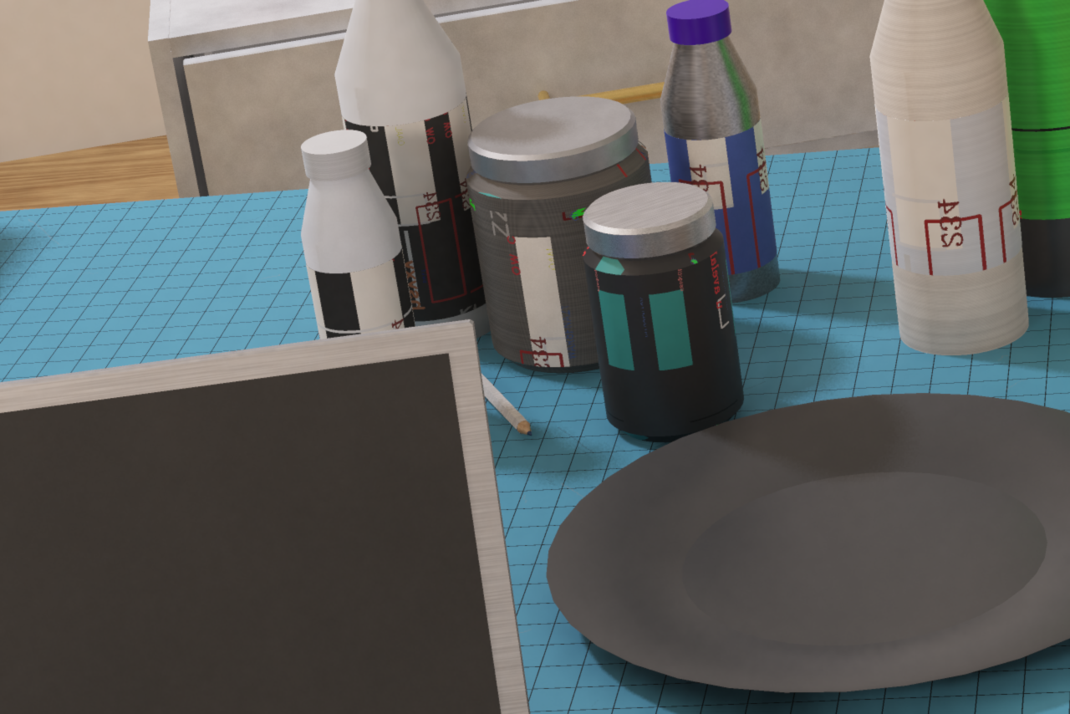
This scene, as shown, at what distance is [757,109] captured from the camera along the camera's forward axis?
1575 mm

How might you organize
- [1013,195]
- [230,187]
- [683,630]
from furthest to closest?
[230,187] → [1013,195] → [683,630]

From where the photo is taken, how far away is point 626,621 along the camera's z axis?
4.236ft

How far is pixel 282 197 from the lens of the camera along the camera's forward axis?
1.823m

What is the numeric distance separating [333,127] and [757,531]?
106.1 cm

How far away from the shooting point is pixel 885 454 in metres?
1.405

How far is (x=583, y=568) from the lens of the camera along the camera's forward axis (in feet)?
4.383

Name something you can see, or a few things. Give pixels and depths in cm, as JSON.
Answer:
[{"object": "jar", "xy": [543, 221], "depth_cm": 151.1}]

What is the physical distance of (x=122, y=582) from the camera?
1.077 m

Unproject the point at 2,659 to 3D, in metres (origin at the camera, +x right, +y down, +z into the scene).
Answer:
(-0.176, 0.100, 1.082)

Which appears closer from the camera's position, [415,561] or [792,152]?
[415,561]

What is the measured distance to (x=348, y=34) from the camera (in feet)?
5.113

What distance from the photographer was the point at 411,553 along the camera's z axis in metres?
1.072

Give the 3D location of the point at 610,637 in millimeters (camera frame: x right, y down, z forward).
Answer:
(29, 109, 1277)

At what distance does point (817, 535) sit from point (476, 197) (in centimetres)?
27.3

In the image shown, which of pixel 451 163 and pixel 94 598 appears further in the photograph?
pixel 451 163

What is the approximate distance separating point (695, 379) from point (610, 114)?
0.158 metres

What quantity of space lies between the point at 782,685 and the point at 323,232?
367 mm
